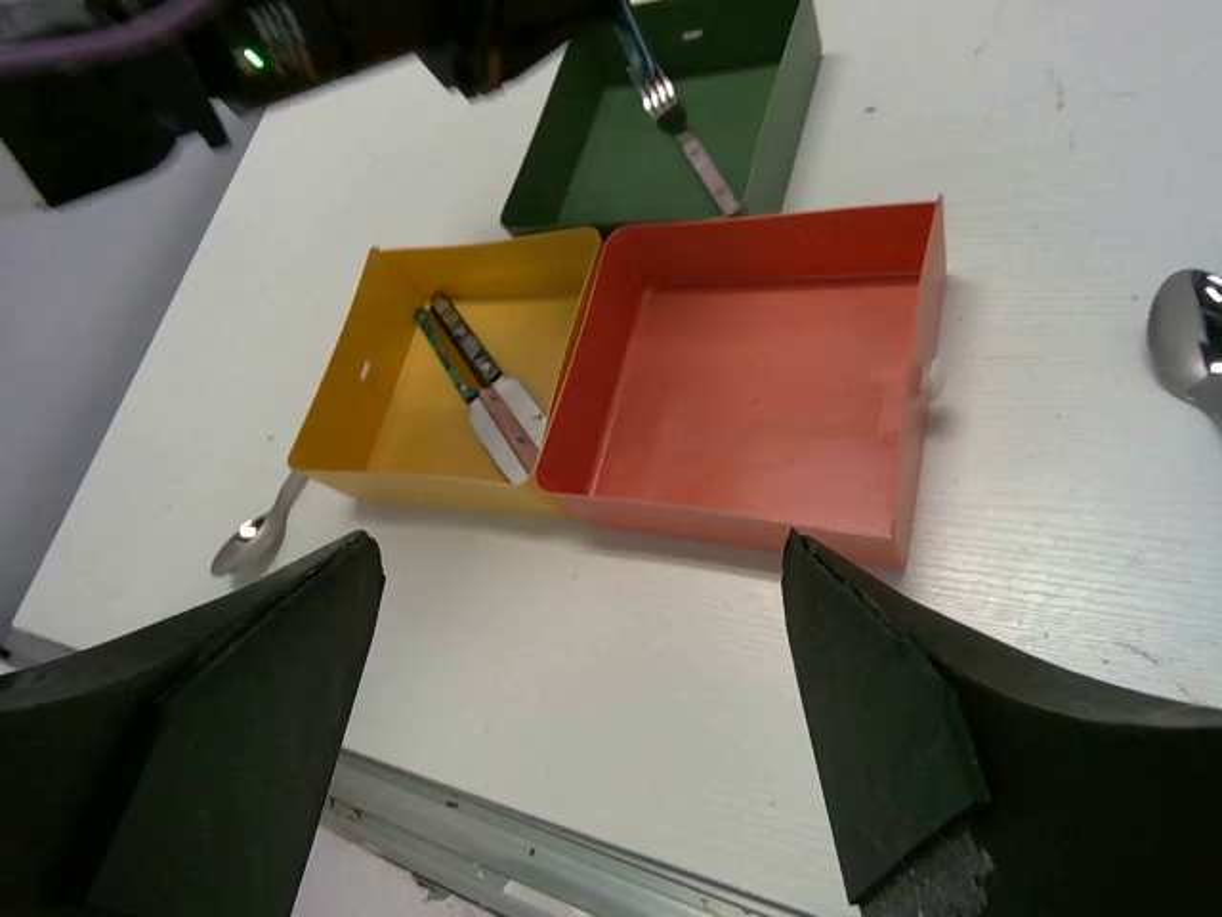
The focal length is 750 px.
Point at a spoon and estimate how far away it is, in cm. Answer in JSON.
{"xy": [256, 539], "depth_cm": 56.2}
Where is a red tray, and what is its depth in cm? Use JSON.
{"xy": [745, 402], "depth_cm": 45.2}
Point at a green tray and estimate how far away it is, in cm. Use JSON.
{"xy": [739, 58], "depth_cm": 56.0}
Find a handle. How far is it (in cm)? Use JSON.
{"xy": [485, 371], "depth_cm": 54.2}
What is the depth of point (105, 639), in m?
0.626
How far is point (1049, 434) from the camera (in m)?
0.373
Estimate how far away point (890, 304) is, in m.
0.436
